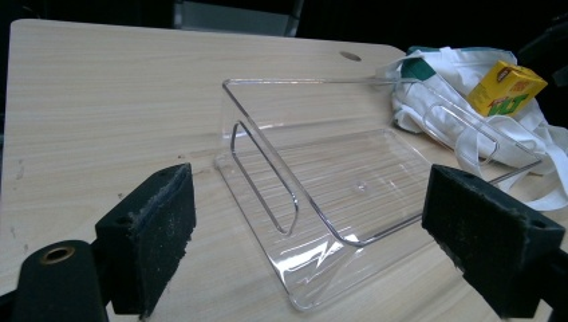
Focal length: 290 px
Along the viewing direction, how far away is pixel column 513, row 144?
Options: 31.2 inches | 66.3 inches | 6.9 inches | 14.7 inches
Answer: 14.7 inches
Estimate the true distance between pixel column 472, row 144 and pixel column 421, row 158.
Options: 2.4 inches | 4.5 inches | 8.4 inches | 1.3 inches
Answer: 2.4 inches
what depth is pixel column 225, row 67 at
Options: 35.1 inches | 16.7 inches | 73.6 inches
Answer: 16.7 inches
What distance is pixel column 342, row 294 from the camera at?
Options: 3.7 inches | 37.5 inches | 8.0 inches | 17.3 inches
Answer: 8.0 inches
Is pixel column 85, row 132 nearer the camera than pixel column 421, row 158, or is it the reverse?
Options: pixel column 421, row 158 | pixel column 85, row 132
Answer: pixel column 85, row 132
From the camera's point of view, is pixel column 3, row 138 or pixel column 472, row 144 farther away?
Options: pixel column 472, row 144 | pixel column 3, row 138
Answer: pixel column 472, row 144
